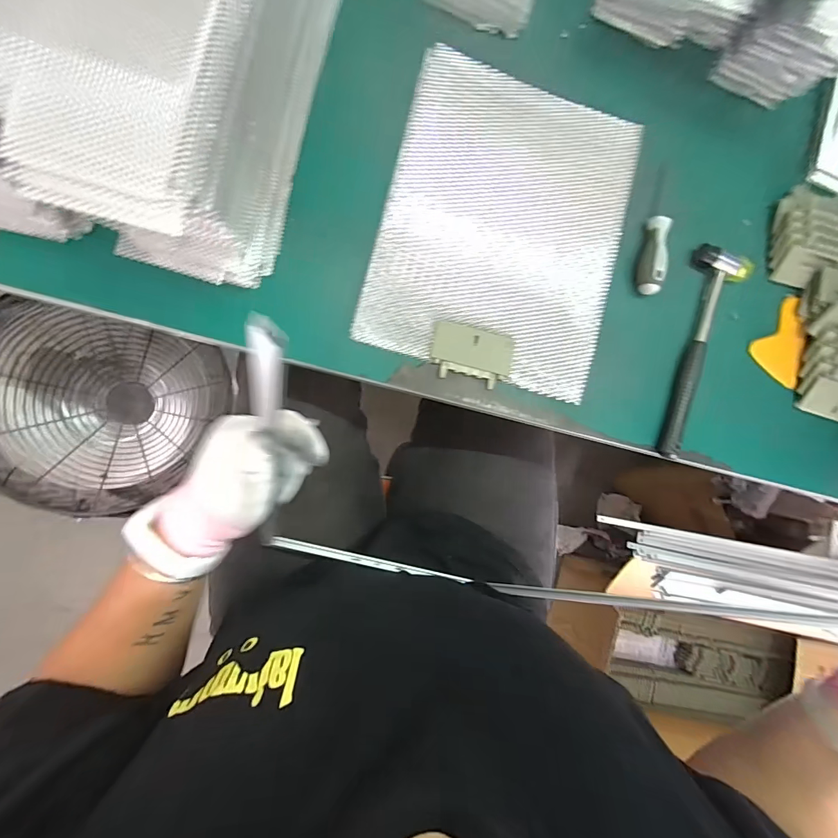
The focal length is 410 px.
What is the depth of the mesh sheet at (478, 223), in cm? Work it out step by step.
Edge pixels: (540, 89), (464, 373)
Physical size across the line of sight ≈ 31.3 cm
Size in the image = sqrt((540 - 464)^2 + (373 - 89)^2) = 294 px
Depth = focal length * physical size / size in the image = 410 * 31.3 / 294 = 43.6 cm
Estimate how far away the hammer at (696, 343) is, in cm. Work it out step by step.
Edge pixels: (735, 255), (657, 453)
Physical size across the line of sight ≈ 23.8 cm
Size in the image = sqrt((735 - 657)^2 + (453 - 255)^2) = 213 px
Depth = focal length * physical size / size in the image = 410 * 23.8 / 213 = 45.8 cm
